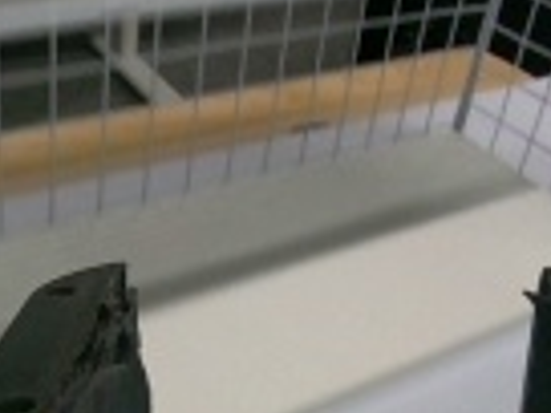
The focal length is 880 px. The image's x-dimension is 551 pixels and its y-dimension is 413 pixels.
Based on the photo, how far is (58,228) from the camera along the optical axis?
1.395 feet

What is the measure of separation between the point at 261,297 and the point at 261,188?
0.304 feet

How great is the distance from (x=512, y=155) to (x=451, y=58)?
15.5 cm

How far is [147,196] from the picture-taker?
18.05 inches

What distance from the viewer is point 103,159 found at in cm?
52.2

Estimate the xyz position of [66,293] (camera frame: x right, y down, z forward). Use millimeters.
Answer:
(-24, 10, 100)

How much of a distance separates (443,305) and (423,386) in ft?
0.158

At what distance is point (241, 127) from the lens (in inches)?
22.60

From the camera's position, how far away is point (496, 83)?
698mm

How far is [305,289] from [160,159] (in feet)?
0.491

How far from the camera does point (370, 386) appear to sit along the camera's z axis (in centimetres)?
37.7

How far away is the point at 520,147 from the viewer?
610 mm

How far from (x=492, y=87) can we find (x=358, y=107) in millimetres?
127

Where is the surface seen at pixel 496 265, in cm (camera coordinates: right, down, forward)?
(11.5, 3.1, 46.2)

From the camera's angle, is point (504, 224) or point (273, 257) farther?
point (504, 224)

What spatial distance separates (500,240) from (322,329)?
0.136m

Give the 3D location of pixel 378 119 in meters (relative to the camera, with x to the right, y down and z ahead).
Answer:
(0.069, -0.057, 0.602)

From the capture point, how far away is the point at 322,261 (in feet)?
1.437

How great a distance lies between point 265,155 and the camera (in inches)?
19.59

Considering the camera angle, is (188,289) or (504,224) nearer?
(188,289)
